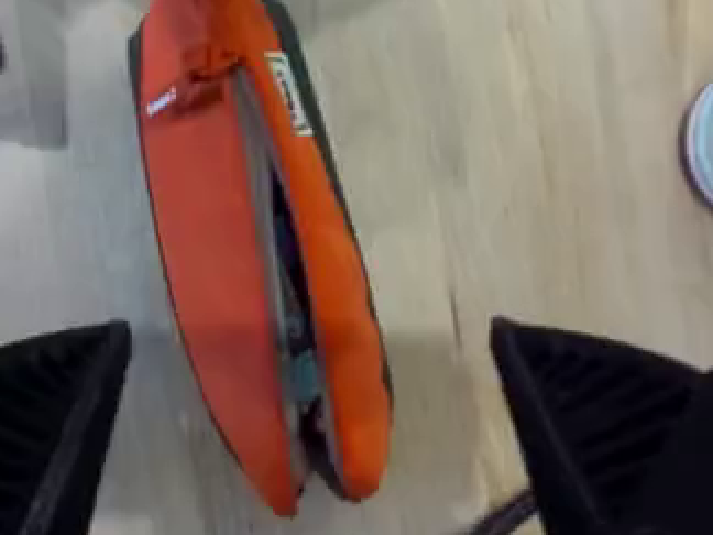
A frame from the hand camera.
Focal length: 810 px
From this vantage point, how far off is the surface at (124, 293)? approx. 366 mm
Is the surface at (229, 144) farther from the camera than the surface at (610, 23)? no
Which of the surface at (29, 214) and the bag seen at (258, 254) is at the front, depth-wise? the bag seen at (258, 254)
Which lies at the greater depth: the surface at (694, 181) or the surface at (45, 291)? the surface at (694, 181)
